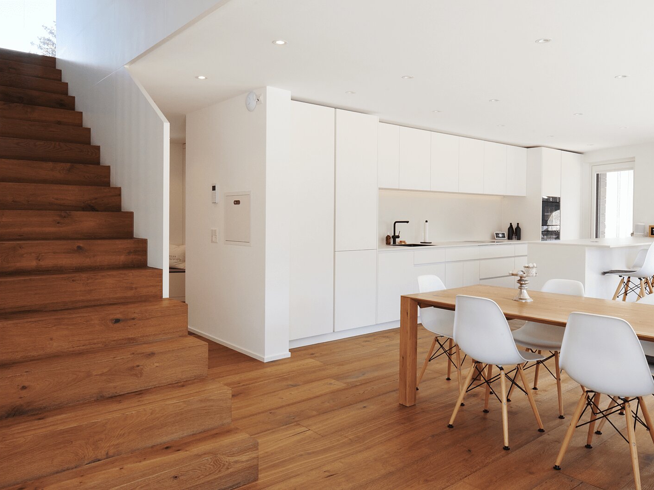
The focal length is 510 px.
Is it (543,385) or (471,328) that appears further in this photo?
(543,385)

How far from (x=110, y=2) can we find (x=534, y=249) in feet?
16.0

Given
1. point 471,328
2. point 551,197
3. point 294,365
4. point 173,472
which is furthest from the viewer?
point 551,197

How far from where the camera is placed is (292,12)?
2.79 meters

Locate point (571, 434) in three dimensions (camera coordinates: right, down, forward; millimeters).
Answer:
(1222, 950, 2566)

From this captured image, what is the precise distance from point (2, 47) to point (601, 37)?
5.25 meters

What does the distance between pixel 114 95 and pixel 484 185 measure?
5.07 m

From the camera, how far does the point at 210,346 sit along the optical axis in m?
4.90

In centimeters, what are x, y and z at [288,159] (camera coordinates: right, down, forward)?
(-35, -78, 460)

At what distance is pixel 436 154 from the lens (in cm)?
646

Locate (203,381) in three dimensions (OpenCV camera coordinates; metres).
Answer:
(-0.69, 0.76, 2.80)

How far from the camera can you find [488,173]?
7.26 m

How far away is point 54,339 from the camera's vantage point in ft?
8.56

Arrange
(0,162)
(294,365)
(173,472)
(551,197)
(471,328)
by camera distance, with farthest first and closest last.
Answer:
(551,197) > (294,365) > (0,162) > (471,328) > (173,472)

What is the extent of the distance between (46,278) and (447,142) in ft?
16.8

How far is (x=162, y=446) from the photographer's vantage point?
93.9 inches

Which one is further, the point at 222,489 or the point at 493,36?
the point at 493,36

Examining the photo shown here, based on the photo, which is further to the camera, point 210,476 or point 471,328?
point 471,328

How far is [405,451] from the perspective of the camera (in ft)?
9.16

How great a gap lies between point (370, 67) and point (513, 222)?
5.13 m

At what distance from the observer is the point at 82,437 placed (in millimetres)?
2174

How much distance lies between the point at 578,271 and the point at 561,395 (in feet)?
7.10

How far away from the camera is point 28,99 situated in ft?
14.5
